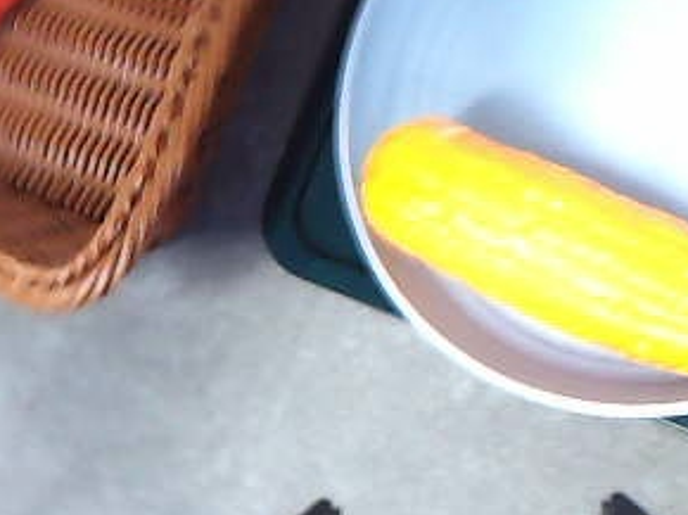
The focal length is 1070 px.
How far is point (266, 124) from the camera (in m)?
0.396
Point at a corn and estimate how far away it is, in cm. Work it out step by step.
Pixel: (603, 266)
Edge pixels: (548, 323), (607, 191)
Span in pixels = √((607 − 548)² + (323 − 191)²) = 145 px
Real span ≈ 4.2 cm
Distance = focal length × real span ÷ span in pixels = 1070 × 4.2 ÷ 145 = 31.0 cm
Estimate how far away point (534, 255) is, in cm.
30.2
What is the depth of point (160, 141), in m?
0.338
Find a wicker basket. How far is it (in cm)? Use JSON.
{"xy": [29, 169], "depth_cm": 41.7}
